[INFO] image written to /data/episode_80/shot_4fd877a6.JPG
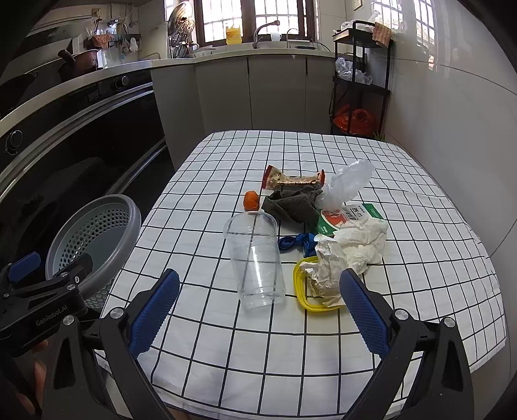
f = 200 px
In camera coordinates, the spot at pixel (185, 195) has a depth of 37.7 centimeters.
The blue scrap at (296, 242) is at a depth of 26.2 centimeters.
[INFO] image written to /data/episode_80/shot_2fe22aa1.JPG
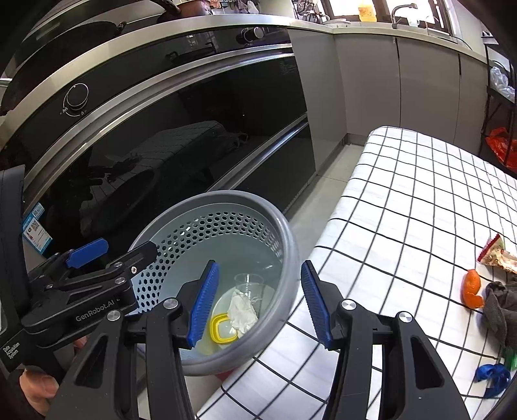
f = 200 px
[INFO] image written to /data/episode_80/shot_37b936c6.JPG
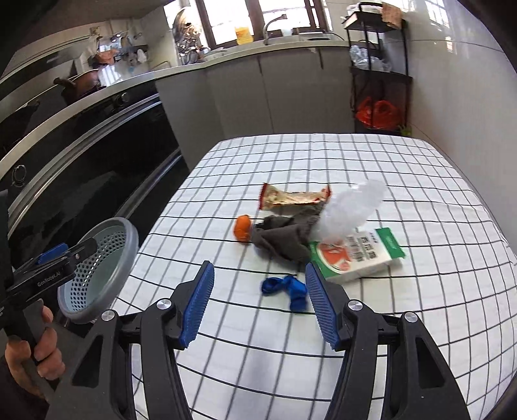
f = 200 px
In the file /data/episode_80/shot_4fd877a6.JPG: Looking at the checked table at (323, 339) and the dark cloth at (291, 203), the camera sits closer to the checked table.
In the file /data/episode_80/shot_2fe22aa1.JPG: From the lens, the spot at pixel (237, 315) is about 36.1 centimeters away.
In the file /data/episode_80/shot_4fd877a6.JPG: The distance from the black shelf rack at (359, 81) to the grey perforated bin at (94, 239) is 118.0 centimeters.
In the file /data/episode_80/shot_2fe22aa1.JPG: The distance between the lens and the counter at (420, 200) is 21.9 centimeters.
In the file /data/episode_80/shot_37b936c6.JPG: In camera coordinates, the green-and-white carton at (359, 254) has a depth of 20.1 centimeters.
